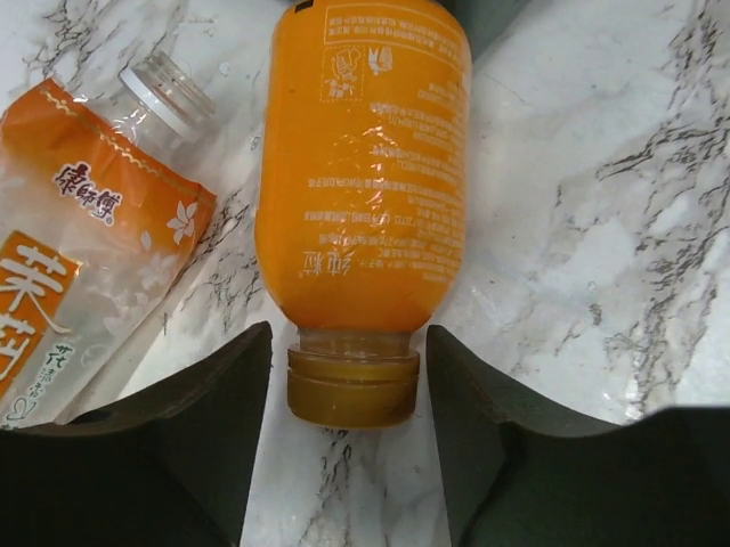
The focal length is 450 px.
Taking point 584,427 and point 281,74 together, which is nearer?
point 584,427

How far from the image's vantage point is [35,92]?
130 millimetres

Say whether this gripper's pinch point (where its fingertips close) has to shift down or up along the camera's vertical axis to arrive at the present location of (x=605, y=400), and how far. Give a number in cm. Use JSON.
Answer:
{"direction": "down", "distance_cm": 2.1}

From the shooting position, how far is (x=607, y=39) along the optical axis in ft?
0.559

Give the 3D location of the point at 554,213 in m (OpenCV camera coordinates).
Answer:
(0.067, -0.024, 0.160)

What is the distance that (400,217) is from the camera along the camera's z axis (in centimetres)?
11.2

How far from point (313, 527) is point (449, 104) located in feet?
0.465

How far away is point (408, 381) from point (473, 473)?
0.046 metres

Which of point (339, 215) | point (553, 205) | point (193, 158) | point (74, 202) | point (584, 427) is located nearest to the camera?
point (584, 427)

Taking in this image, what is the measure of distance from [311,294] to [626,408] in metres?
0.109

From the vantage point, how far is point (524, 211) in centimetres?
16.2

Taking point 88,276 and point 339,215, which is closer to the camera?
point 339,215

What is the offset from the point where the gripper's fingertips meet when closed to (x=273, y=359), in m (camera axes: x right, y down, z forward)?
(-0.029, 0.011, 0.016)

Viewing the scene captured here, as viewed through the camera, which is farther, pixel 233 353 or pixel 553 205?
pixel 553 205

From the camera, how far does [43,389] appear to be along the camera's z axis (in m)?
0.141

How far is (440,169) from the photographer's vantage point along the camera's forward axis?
0.118 meters

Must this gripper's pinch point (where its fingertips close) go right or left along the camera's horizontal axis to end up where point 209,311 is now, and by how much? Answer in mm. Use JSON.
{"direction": "left", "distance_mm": 55}

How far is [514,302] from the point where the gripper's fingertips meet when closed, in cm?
5.9

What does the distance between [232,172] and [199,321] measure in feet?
0.205

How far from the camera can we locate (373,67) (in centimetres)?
11.1

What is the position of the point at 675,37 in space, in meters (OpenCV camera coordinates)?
(0.116, -0.091, 0.166)

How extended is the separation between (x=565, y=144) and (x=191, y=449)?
157 millimetres

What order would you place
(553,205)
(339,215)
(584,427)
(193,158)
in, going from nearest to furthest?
(584,427) < (339,215) < (553,205) < (193,158)

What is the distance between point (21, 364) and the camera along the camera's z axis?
134 millimetres

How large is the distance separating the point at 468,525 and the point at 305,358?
59mm

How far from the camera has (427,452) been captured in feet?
0.494

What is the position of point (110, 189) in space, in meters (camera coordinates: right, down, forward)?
(-0.084, -0.029, 0.144)
